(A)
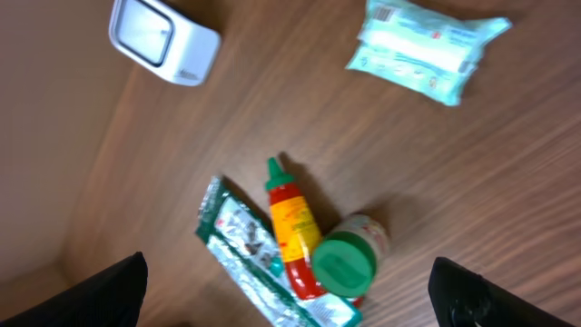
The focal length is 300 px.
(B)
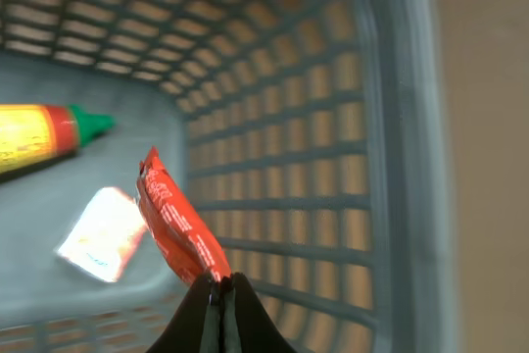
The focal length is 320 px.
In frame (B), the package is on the left.
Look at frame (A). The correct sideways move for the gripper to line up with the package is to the right.
